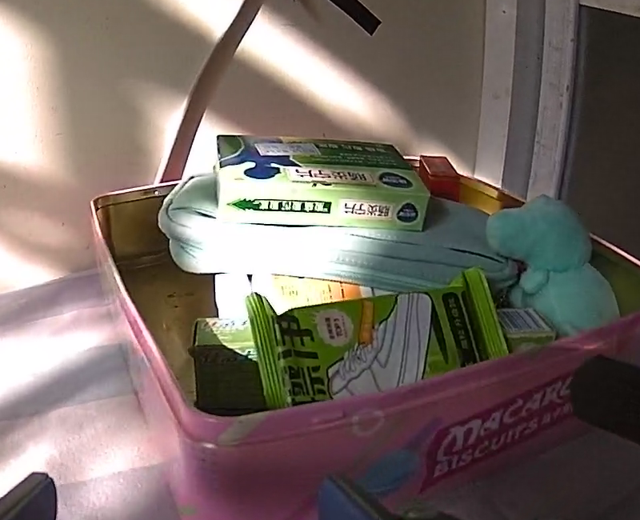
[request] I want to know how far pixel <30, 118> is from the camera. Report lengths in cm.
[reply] 40.8 centimeters.
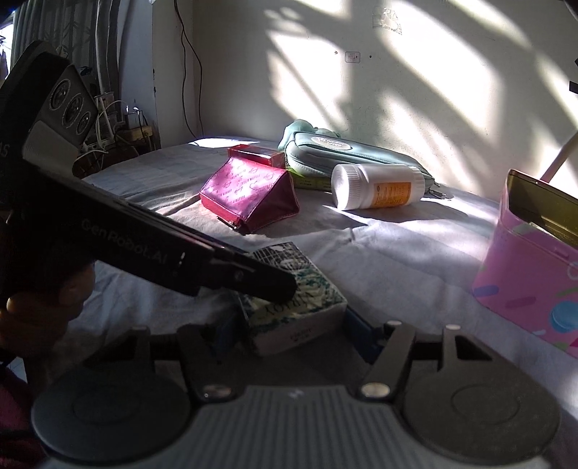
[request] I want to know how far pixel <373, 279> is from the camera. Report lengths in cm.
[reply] 19.5 centimeters.
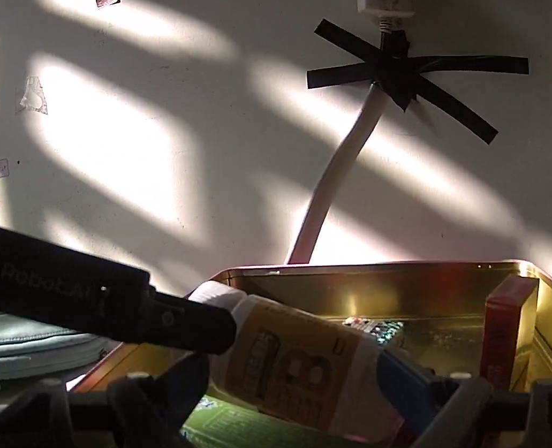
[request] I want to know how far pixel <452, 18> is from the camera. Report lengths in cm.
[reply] 34.2 centimeters.
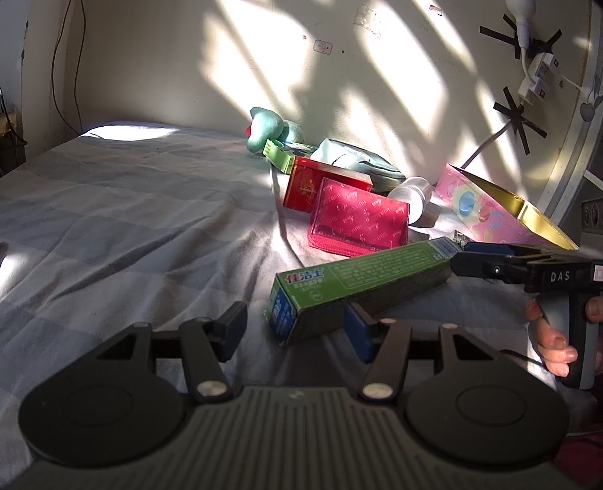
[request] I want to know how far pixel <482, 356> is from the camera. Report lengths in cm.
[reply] 6.7 centimeters.
